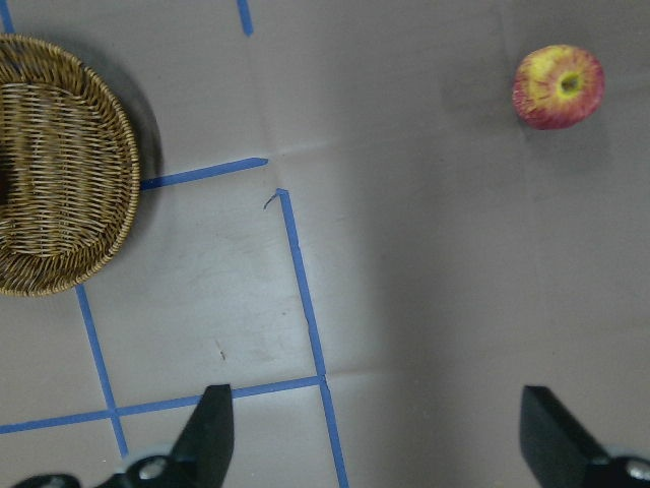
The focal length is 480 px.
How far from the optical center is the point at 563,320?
0.469 metres

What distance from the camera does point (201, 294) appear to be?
0.488 m

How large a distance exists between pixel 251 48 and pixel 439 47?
17.7cm

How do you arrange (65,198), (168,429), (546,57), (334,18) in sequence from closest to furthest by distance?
(546,57), (334,18), (65,198), (168,429)

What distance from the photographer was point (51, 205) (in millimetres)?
480

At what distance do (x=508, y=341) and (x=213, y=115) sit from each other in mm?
367

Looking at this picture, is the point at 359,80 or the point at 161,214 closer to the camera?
the point at 359,80

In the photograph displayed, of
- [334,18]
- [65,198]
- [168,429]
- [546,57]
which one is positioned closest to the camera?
[546,57]

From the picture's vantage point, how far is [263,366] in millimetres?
494

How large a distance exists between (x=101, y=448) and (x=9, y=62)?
16.06 inches

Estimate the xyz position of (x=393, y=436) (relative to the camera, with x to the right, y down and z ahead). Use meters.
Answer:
(0.062, 0.202, 0.495)

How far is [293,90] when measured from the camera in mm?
455

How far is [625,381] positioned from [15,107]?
666 mm

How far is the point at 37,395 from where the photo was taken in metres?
0.514

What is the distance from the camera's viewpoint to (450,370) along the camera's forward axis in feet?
1.582

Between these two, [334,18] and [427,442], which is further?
[427,442]

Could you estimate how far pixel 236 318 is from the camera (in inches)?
19.25

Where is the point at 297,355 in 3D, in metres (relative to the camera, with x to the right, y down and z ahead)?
(-0.038, 0.115, 0.490)

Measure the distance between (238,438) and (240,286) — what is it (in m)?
0.166

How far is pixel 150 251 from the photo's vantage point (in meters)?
0.485

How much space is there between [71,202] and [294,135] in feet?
0.773

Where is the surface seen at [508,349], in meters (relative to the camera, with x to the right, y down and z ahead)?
(0.175, 0.106, 0.476)
